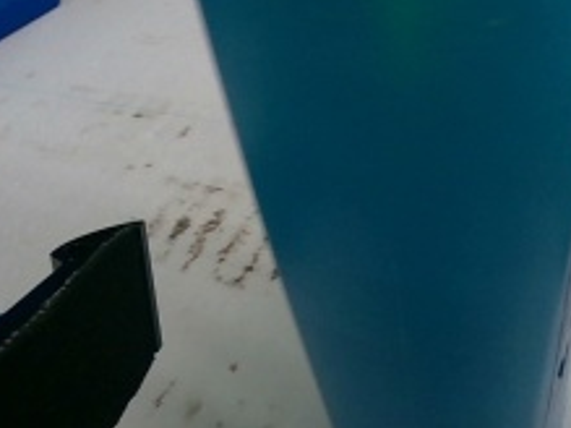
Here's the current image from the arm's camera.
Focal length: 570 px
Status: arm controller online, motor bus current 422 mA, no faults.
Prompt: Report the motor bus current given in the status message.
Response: The motor bus current is 422 mA.

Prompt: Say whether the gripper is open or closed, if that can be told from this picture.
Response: It can't be told for certain, as only one dark finger-like part is clearly in view at the lower left.

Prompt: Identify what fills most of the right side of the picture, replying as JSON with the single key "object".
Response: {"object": "large smooth flat-sided item, type unclear"}

Prompt: Find the depth of the spot at x=95, y=314. I need it in cm. Reply in plain English.
Response: The spot at x=95, y=314 sits about 8 centimetres away.

Prompt: What distance is the spot @ x=423, y=191 from the camera at? I need it in cm. Reply in plain English.
Response: Around 5 centimetres.

Prompt: camera distance: the spot at x=293, y=223 less than the spot at x=129, y=249?
Response: Yes.

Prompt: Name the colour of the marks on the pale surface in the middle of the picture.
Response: The marks are brown.

